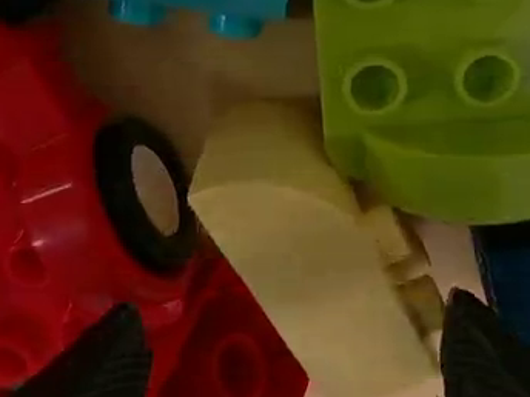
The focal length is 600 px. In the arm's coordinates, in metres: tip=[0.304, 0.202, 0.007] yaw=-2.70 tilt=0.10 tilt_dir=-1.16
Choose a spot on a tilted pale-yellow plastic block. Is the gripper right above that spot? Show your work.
Tilted pale-yellow plastic block: pixel (308, 274)
Going straight down, the gripper lands at: (293, 328)
Offset right in the picture ≈ 0.002 m
Offset up in the picture ≈ 0.011 m
Picture right, in the arm's axes = (cos(yaw), sin(yaw)) = (cos(-2.70), sin(-2.70)) = (-0.904, -0.427)
Picture up, in the arm's axes = (-sin(yaw), cos(yaw)) = (0.427, -0.904)
Move = offset right × picture right + offset up × picture up = 0.002 × (-0.904, -0.427) + 0.011 × (0.427, -0.904) = (0.003, -0.011) m
New position = tip + move = (0.304, 0.202) + (0.003, -0.011) = (0.307, 0.191) m
Distance to move = √(0.003² + (-0.011)²) = 0.011 m
Lined up (within 0.02 m)? 0.011 < 0.02, so yes
